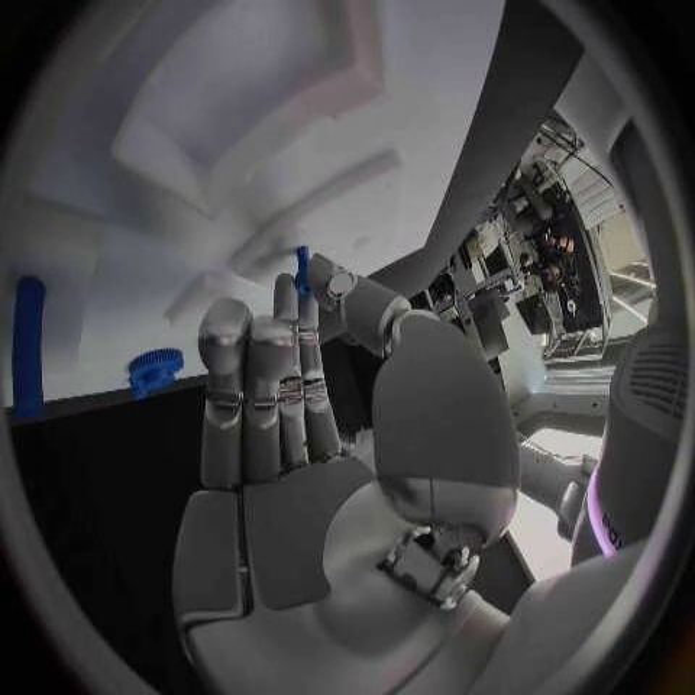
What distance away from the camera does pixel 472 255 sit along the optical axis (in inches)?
41.13

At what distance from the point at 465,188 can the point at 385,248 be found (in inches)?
3.71

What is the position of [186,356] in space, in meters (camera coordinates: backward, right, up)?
(-0.194, -0.192, -0.010)

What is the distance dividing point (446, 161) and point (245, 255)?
0.140 meters

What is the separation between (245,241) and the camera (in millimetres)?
97

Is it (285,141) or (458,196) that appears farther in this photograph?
(458,196)

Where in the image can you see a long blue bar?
[26, 364]

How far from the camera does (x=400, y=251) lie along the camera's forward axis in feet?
0.718

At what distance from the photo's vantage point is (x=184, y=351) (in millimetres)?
178

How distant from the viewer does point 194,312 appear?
0.413ft

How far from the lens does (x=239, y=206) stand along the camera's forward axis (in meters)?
0.075

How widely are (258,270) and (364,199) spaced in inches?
3.18

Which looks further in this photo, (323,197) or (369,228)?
(369,228)

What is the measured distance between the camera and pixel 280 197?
0.271ft

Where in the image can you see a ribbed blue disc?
(151,369)

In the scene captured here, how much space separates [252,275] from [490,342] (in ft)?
4.842

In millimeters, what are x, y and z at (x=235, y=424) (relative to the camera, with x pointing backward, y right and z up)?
(-76, -47, -28)

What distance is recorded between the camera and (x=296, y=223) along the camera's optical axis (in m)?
0.100

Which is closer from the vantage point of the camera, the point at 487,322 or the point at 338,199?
the point at 338,199
